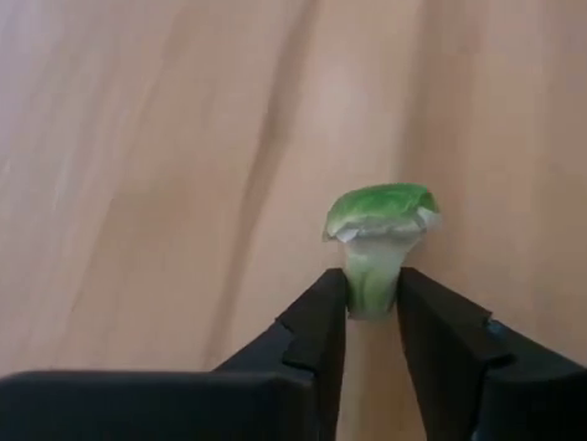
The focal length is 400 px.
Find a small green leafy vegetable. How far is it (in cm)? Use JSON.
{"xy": [381, 216], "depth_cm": 9.6}
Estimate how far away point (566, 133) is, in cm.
12.9
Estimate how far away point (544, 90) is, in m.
0.134
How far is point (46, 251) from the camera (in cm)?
13.2
